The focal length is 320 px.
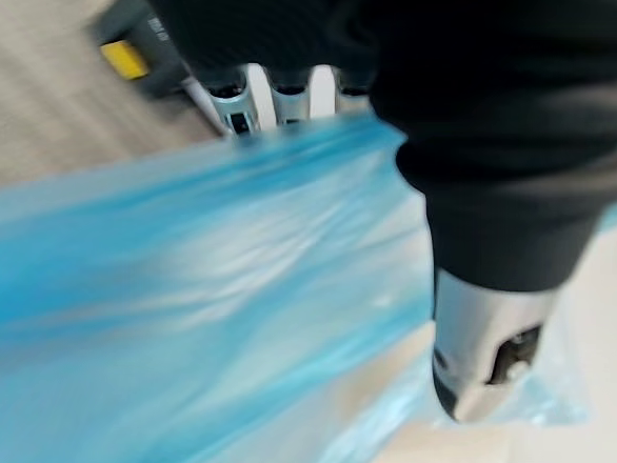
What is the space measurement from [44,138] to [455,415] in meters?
1.012

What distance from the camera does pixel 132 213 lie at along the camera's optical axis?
11.3 centimetres

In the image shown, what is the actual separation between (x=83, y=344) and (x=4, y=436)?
5.6 cm

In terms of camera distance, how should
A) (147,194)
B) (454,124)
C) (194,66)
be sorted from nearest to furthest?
(454,124) < (194,66) < (147,194)

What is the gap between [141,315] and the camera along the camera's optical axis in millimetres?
184

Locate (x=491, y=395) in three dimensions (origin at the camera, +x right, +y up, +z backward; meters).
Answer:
(0.042, -0.038, -0.070)

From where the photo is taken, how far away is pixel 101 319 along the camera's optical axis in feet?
0.577

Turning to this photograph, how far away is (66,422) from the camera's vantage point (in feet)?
0.571

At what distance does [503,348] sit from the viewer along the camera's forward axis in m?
0.061

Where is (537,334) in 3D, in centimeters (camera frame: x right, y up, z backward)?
(4.5, -2.0, -6.0)

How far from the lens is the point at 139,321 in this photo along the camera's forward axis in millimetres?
184

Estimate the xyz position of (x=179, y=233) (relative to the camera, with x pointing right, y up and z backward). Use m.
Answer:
(-0.065, -0.001, -0.166)

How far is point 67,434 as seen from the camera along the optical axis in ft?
0.571

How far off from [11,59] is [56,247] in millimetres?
1024

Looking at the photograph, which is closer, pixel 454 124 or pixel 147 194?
pixel 454 124

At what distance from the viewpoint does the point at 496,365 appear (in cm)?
6.4

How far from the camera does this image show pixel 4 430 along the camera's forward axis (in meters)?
0.163

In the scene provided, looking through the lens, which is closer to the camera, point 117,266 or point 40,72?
point 117,266

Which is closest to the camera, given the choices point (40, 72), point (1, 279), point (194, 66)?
point (194, 66)

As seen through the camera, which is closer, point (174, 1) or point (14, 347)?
point (174, 1)

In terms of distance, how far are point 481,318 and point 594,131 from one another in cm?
3.5

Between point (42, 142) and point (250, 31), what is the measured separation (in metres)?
0.965

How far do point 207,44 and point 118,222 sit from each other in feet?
0.231
